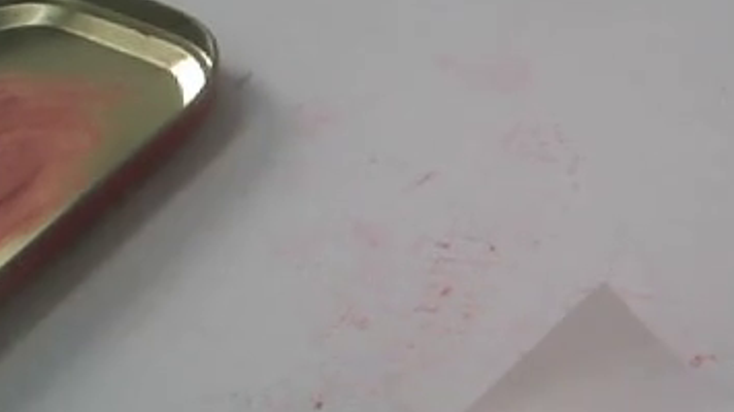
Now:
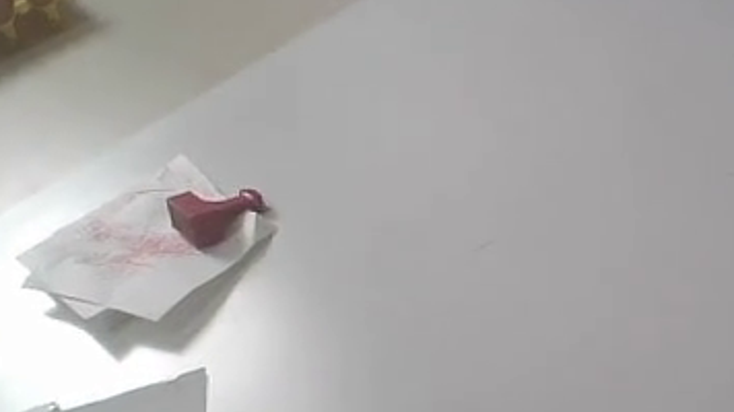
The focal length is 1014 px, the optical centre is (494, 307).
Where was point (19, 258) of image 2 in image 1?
out of view
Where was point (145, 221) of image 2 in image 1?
out of view
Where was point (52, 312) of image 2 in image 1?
out of view
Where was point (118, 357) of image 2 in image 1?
out of view
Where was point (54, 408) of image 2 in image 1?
out of view
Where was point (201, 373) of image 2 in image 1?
out of view
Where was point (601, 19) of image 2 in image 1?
out of view
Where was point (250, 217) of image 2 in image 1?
out of view
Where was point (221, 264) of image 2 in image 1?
out of view
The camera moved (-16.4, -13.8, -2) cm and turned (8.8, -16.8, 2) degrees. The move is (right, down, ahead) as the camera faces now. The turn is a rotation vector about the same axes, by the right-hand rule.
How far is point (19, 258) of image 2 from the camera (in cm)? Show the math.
Match in image 1: out of view, so can't triangulate
Depth by eye ≈ 68.9 cm
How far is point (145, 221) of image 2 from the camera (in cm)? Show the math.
Match in image 1: out of view, so can't triangulate
Depth by eye ≈ 67.4 cm
